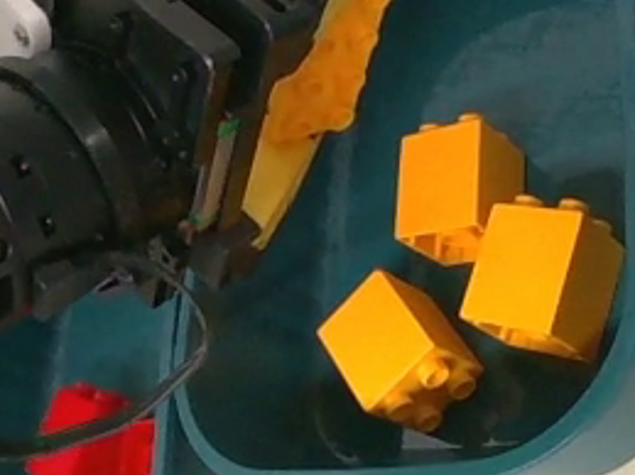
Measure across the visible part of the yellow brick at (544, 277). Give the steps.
Physical size ≈ 4.6 cm
Edges: (524, 346), (568, 201)
Size in the image = sqrt((568 - 524)^2 + (346 - 201)^2) = 152 px
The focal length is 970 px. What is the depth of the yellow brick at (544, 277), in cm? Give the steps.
Distance from the camera = focal length * physical size / size in the image = 970 * 4.6 / 152 = 29.4 cm
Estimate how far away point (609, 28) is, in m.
0.343
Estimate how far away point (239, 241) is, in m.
0.284
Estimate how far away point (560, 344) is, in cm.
28.7
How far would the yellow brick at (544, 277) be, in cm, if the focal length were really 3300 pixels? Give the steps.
Distance from the camera = focal length * physical size / size in the image = 3300 * 4.6 / 152 = 99.9 cm
